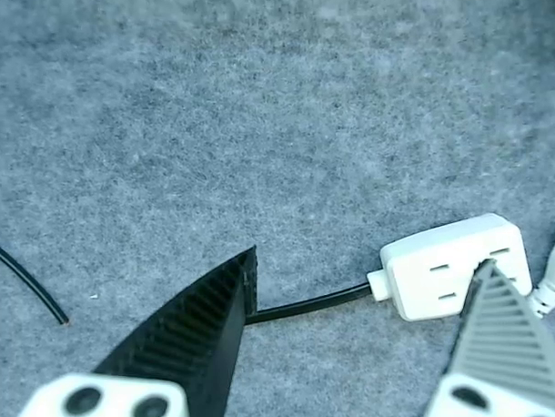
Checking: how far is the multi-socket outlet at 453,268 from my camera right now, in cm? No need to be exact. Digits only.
15
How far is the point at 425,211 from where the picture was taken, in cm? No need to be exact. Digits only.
17
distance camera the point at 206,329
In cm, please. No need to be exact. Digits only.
10
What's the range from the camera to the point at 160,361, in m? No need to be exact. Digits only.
0.09
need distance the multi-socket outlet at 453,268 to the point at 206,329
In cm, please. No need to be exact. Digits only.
10
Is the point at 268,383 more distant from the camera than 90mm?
Yes
